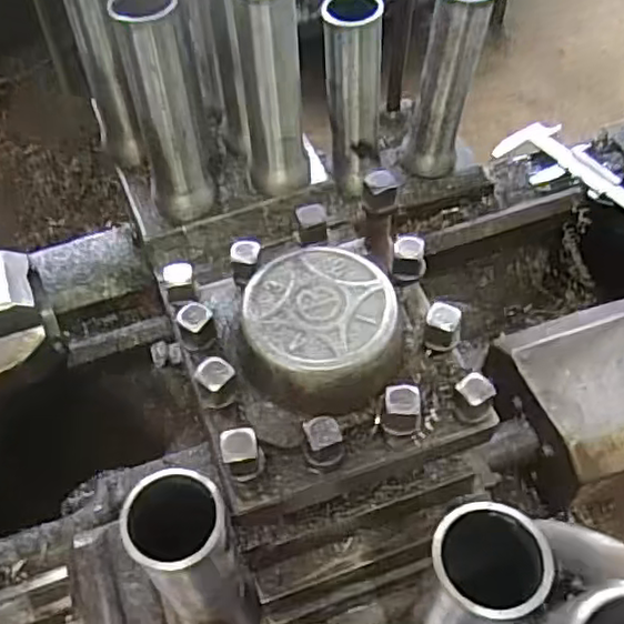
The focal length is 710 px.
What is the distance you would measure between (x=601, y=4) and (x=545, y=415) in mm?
2257

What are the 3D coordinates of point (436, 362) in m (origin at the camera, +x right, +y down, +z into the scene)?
(0.070, 0.029, 0.399)

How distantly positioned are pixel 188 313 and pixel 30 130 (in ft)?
6.461

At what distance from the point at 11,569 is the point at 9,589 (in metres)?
0.015

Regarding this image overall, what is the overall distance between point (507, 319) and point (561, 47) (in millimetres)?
1784

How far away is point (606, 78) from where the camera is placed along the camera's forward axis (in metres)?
2.142

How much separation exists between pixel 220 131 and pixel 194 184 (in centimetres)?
8.5

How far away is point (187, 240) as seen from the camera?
24.77 inches

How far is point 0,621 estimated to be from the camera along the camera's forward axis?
0.510 metres

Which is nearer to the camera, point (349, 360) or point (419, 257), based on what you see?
point (349, 360)

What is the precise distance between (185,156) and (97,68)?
11.4cm

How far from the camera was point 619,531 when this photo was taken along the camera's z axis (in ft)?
1.703

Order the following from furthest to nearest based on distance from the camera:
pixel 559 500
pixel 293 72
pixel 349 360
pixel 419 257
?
pixel 293 72, pixel 559 500, pixel 419 257, pixel 349 360

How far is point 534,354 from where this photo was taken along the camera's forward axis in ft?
1.621

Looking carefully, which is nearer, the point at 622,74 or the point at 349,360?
the point at 349,360

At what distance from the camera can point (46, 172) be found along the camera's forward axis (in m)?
1.928

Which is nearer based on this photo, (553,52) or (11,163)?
(11,163)

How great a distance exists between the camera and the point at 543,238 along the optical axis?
2.643ft

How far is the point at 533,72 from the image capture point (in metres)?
2.204

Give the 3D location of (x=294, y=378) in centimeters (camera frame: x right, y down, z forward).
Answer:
(-0.9, 3.3, 35.6)

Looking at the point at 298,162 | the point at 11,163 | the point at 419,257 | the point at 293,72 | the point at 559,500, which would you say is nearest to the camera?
the point at 419,257

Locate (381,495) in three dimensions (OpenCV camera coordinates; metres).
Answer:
(0.042, 0.113, 0.431)

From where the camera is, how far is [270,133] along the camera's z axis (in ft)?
2.008
